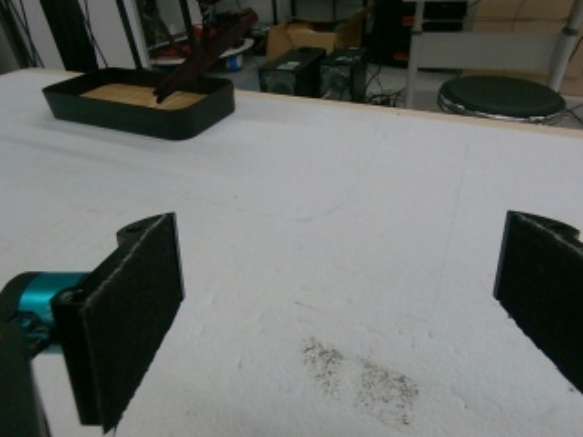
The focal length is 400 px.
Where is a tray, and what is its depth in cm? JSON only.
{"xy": [137, 115], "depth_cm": 37.5}
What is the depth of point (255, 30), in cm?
324.8
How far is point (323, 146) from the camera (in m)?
0.35
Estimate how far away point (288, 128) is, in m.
0.39
